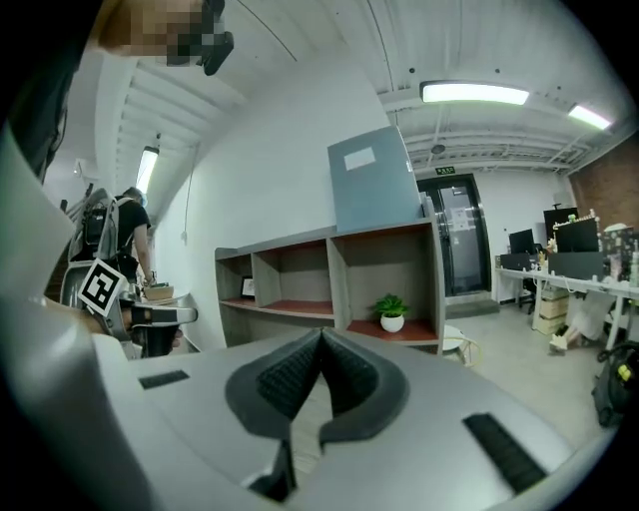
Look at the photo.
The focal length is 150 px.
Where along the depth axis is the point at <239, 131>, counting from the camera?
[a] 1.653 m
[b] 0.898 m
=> b
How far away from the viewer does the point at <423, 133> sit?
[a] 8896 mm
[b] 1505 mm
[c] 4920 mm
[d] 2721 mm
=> b
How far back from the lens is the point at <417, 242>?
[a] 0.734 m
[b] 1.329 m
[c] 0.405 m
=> c
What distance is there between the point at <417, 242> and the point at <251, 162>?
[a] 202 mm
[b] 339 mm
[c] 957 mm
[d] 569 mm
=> c
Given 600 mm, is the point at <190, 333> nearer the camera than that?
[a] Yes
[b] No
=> b
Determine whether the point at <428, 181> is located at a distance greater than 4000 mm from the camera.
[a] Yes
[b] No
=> b
